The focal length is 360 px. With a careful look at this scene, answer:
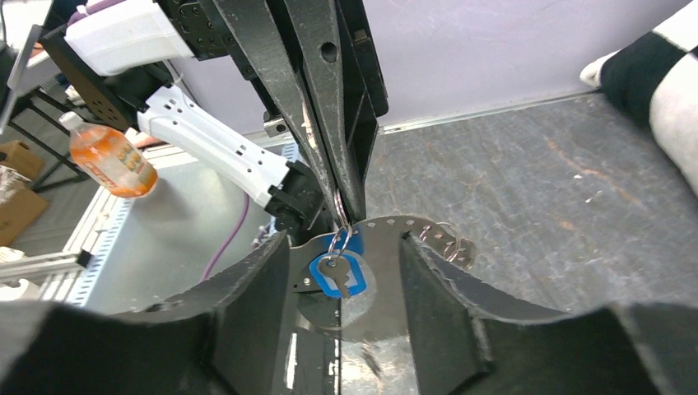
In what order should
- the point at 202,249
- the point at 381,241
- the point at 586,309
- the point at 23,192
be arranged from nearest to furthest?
the point at 381,241
the point at 586,309
the point at 202,249
the point at 23,192

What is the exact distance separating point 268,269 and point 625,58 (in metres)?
0.665

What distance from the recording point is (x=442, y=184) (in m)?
0.604

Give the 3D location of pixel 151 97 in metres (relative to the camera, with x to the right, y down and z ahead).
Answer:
(-0.242, -0.125, 0.438)

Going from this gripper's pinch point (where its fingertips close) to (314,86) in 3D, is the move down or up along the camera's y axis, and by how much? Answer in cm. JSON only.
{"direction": "up", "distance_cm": 6.7}

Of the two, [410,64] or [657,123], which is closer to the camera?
[657,123]

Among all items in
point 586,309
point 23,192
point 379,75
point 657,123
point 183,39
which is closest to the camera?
point 379,75

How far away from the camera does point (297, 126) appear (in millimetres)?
164

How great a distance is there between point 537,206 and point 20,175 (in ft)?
9.198

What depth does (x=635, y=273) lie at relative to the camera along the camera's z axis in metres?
0.443

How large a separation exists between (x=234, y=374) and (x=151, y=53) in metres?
0.354

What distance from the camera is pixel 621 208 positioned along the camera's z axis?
501 millimetres

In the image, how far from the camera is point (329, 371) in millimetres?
458

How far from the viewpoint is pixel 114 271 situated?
0.654 m

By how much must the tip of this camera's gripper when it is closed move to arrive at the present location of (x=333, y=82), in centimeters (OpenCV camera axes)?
(-0.4, -6.9, 1.1)

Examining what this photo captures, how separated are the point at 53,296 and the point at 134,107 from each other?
0.467 m

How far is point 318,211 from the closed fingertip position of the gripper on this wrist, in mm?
346

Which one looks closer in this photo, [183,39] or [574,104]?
[183,39]

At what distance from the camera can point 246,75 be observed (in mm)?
187

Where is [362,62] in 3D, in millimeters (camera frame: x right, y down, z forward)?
(8, -73, 190)

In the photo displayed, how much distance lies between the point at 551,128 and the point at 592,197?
15.8 centimetres

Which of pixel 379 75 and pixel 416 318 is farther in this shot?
pixel 379 75

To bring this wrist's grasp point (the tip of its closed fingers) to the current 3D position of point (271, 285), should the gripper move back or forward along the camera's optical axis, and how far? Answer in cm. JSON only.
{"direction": "back", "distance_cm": 4.2}

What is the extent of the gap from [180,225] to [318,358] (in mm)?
397

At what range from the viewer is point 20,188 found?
2.073 m

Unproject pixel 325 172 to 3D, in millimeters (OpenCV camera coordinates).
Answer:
(-10, -12, 164)

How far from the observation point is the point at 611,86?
58.0cm
